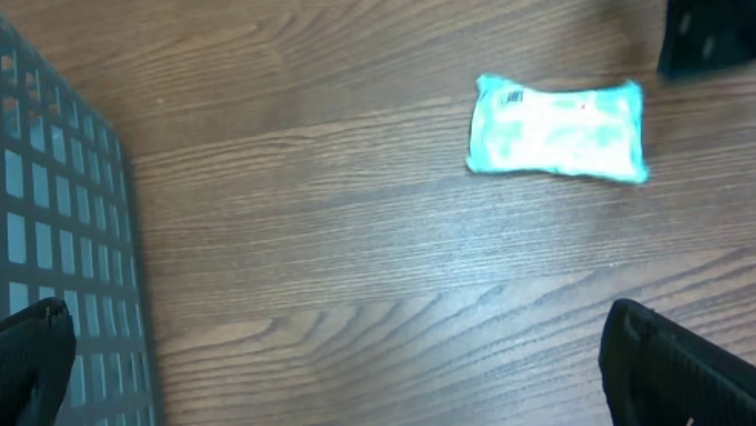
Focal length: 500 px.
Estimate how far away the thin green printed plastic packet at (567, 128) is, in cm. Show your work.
Physical size: about 13.2 cm
Edge pixels: (472, 125), (639, 132)
Size in pixels = sqrt((639 - 472)^2 + (132 - 125)^2) = 167 px
Depth = focal length * physical size / size in pixels = 500 * 13.2 / 167 = 39.5 cm
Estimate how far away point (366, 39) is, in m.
0.48
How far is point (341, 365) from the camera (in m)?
0.39
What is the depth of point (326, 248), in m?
0.42
